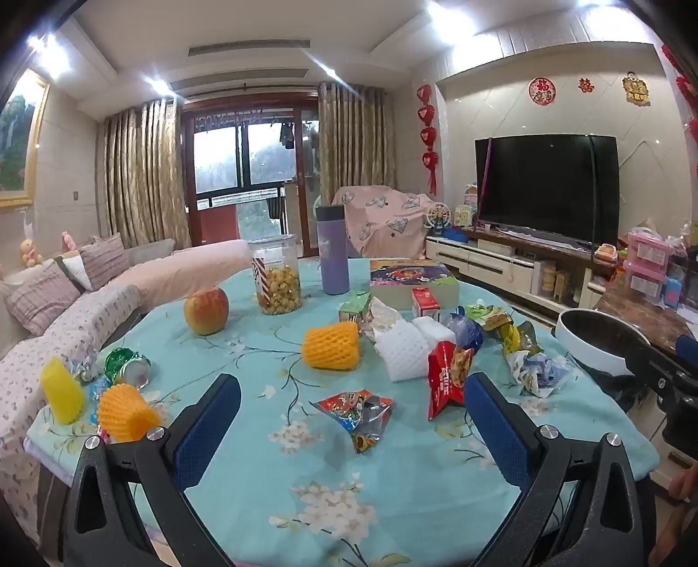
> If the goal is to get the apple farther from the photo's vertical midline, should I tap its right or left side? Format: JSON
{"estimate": "right"}
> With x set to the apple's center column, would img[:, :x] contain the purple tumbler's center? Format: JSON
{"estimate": "no"}
